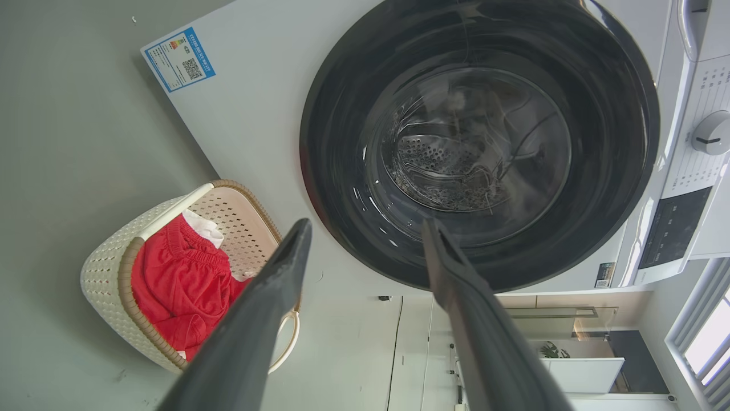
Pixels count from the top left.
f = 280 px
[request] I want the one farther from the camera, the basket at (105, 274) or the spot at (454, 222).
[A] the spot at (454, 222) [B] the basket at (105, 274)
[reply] [A] the spot at (454, 222)
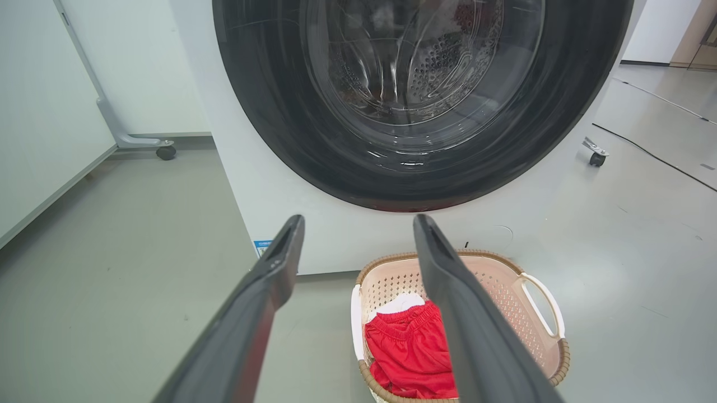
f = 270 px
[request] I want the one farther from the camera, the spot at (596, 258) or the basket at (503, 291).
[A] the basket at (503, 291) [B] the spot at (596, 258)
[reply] [B] the spot at (596, 258)
